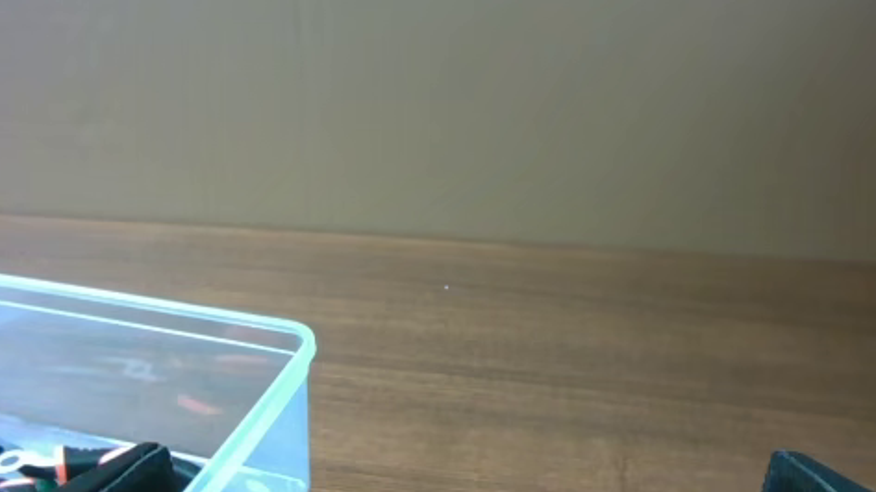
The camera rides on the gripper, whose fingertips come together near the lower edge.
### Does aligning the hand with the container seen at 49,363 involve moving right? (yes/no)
no

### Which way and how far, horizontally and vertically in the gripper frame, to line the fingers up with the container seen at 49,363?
left by 9.8 inches and down by 5.2 inches

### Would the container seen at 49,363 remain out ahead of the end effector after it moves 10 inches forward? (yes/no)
no

